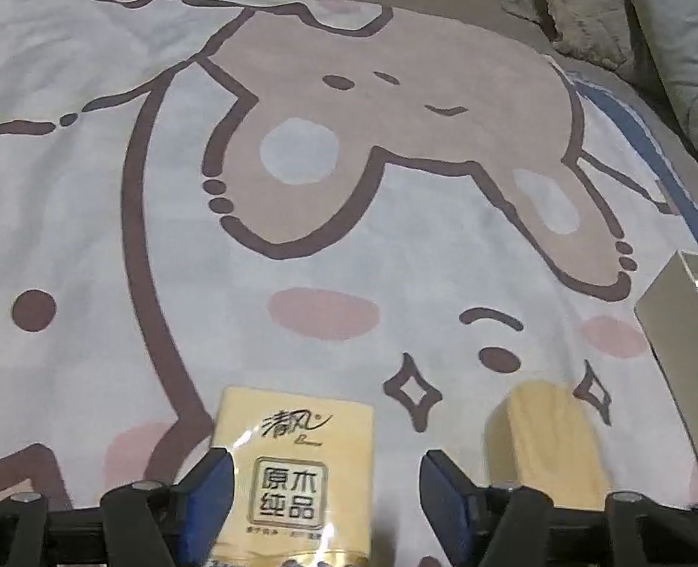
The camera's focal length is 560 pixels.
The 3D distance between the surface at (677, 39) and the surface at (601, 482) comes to 0.619 metres.
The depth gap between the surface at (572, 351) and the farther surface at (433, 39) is 0.207 metres.
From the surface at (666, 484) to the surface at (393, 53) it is 0.382 metres.
